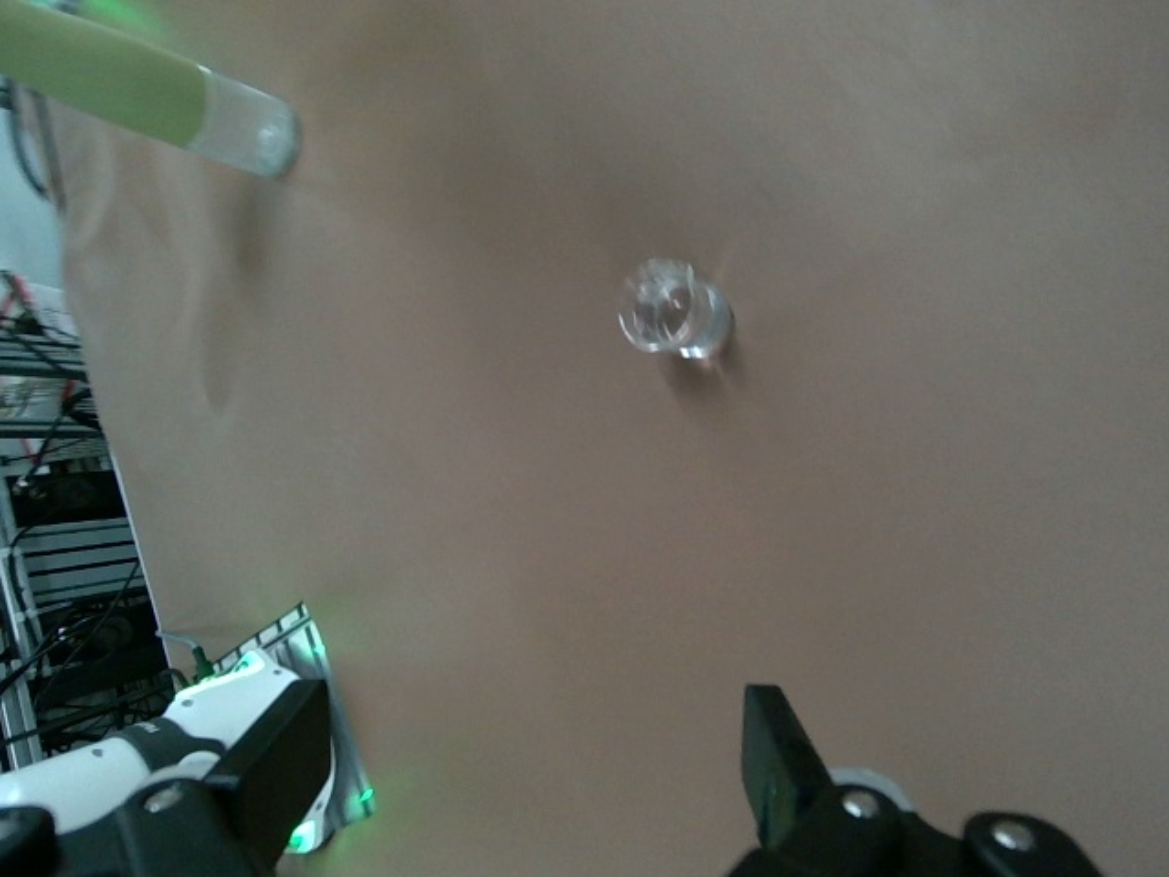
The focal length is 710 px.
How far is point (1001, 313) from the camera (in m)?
0.350
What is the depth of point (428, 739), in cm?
57.1
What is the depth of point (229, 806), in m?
0.110
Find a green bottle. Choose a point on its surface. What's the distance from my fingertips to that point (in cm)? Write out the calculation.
Where the fingertips would meet: pixel (542, 699), depth ≈ 16.4 cm
Green bottle: pixel (157, 90), depth ≈ 55.4 cm
Forward = object depth - fingertip depth = 55.4 - 16.4 = 39.0 cm
Right of the fingertips ≈ -33.1 cm
Down from the fingertips ≈ -33.8 cm
Straight-line distance = sqrt(forward^2 + right^2 + down^2) = sqrt(39.0^2 + (-33.1)^2 + (-33.8)^2) = 61.3 cm
